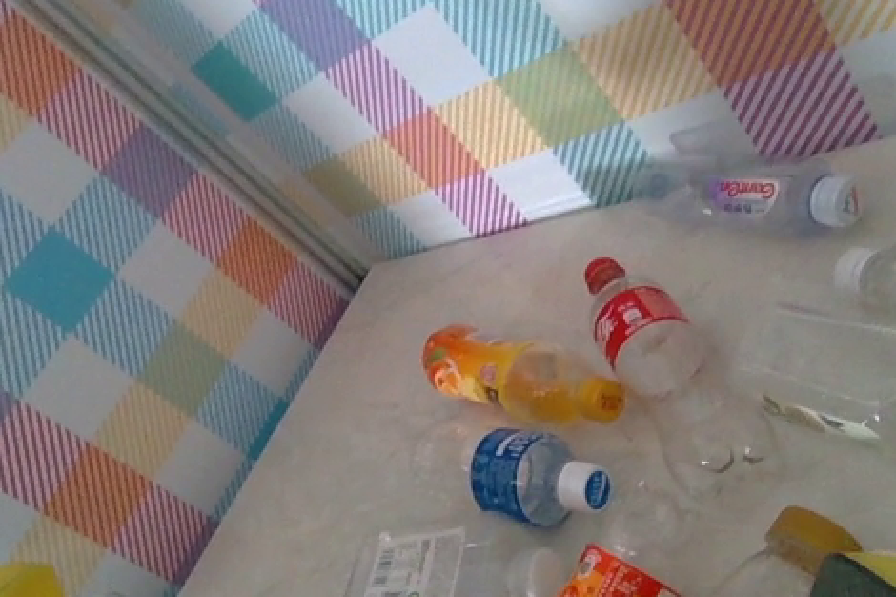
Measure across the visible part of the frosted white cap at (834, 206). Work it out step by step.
Actual span ≈ 3.5 cm
Edges: (834, 174), (834, 227)
Span in pixels = 227 − 174 = 53 px
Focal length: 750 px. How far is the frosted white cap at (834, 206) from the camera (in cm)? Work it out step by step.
Depth = focal length × actual span / span in pixels = 750 × 3.5 / 53 = 49.5 cm
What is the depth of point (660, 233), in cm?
64.2
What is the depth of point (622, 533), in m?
0.474
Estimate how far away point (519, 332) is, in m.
0.695
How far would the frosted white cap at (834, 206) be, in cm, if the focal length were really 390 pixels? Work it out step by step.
Depth = focal length × actual span / span in pixels = 390 × 3.5 / 53 = 25.8 cm
